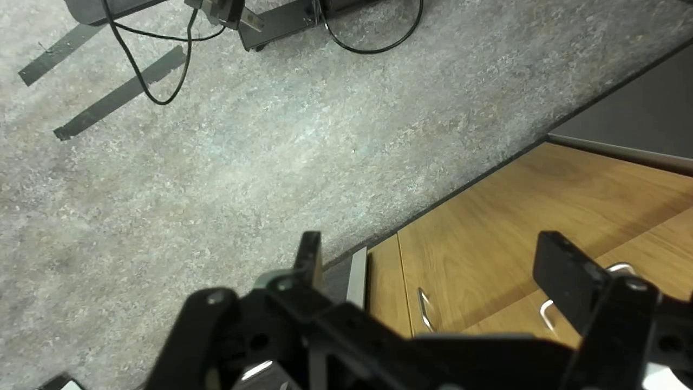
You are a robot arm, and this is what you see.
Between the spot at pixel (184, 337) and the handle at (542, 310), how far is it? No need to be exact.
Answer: ~46 cm
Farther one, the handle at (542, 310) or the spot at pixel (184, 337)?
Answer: the handle at (542, 310)
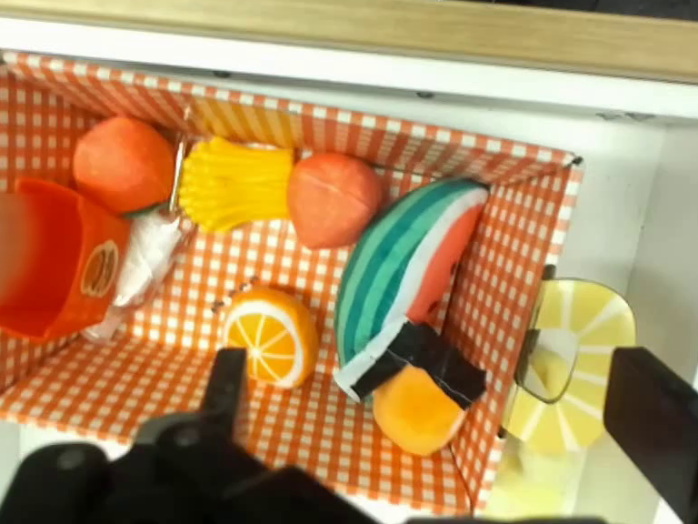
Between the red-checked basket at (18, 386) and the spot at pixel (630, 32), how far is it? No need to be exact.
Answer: ~34 cm
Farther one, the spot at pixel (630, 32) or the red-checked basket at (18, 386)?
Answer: the red-checked basket at (18, 386)
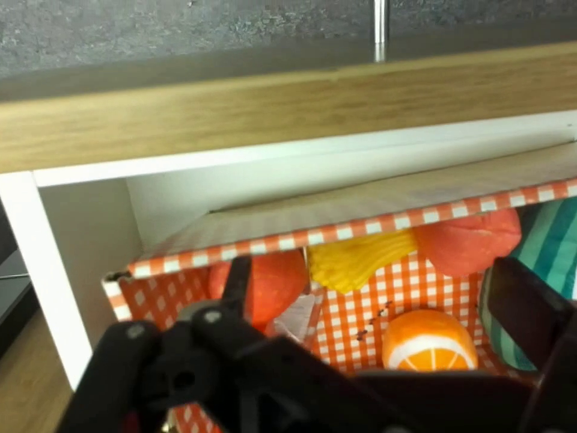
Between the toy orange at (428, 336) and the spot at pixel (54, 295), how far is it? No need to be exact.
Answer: ~20 cm
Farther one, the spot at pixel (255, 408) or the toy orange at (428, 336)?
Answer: the toy orange at (428, 336)
